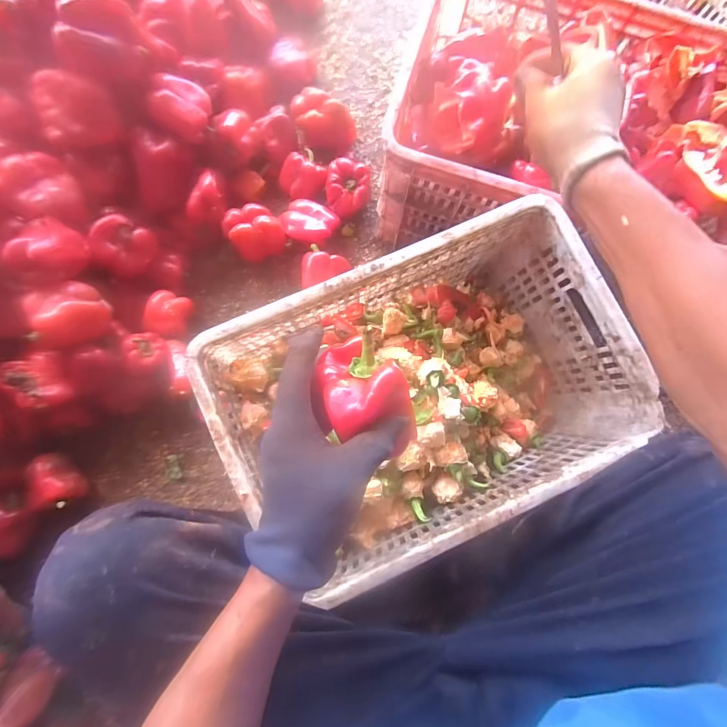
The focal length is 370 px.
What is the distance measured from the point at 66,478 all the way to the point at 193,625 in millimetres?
536

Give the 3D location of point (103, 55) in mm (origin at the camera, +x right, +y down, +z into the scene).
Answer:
(-389, -462, 560)

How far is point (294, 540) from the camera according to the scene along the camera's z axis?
0.262m

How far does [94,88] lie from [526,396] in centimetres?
84.6

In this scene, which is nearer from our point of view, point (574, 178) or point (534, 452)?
point (574, 178)

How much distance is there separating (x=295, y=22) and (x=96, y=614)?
1.066 m

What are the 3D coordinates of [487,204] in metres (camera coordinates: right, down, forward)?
(0.187, -0.240, 0.564)

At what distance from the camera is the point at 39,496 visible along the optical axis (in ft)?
2.145

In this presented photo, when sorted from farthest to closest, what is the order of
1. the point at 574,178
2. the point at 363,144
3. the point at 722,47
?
the point at 363,144 → the point at 722,47 → the point at 574,178

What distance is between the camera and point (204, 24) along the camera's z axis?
0.673 metres

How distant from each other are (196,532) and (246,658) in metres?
0.116

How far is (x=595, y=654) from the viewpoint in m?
0.351

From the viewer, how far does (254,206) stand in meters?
0.673

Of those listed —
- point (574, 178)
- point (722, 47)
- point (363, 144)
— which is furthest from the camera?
point (363, 144)

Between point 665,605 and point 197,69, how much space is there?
98.8 cm

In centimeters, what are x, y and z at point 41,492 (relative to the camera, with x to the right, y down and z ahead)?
(-56.3, 22.5, 65.4)

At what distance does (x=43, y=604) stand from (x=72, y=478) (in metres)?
0.489

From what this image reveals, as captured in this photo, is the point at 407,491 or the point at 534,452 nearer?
the point at 407,491

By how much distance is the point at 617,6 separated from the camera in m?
0.525

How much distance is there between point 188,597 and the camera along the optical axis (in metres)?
0.317

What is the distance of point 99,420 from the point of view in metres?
0.706

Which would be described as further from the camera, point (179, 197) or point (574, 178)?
point (179, 197)

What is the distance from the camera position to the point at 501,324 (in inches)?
24.89
